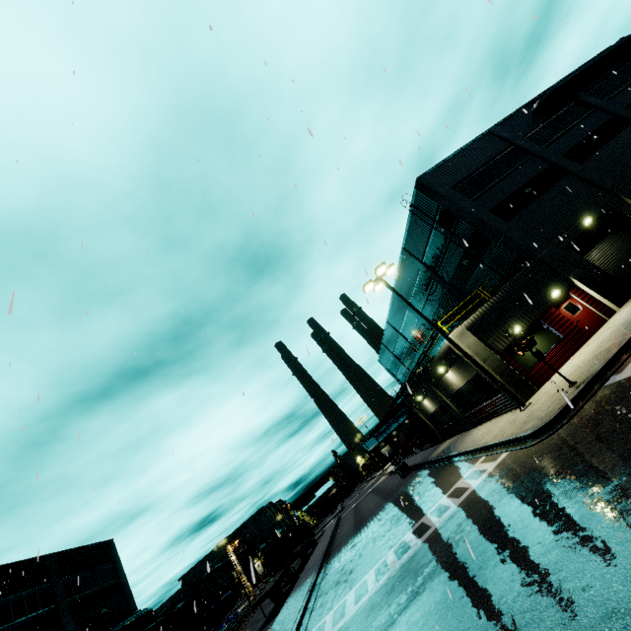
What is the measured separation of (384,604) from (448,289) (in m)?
24.5

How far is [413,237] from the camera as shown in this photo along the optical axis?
93.8 feet

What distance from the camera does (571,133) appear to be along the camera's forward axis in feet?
80.4

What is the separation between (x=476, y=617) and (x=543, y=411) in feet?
29.1

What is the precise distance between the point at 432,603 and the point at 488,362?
12326 mm

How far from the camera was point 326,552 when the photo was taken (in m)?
28.4

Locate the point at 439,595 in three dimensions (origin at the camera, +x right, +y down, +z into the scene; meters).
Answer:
(2.81, 6.38, 7.17)

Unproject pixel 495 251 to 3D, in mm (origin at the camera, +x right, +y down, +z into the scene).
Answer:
(12627, -4463, 22141)

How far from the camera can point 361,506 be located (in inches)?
1694

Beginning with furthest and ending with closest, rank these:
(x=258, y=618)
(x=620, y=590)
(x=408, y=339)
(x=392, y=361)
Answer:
(x=392, y=361) > (x=408, y=339) > (x=258, y=618) > (x=620, y=590)

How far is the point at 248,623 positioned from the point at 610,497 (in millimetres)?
35806

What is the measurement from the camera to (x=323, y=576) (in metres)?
20.5

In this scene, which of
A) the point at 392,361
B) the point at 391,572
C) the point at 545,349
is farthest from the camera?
the point at 392,361

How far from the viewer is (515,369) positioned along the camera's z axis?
16641 millimetres

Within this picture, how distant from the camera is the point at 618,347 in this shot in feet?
37.4

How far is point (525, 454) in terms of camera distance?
34.7 ft

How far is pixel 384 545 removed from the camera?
15000 millimetres

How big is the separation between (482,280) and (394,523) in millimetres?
18271

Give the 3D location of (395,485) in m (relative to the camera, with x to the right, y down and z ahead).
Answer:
(8.17, 17.30, 32.09)

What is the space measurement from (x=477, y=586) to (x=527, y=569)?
1304mm

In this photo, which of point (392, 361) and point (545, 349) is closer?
point (545, 349)

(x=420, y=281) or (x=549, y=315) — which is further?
(x=420, y=281)

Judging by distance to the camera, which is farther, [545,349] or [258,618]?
[258,618]
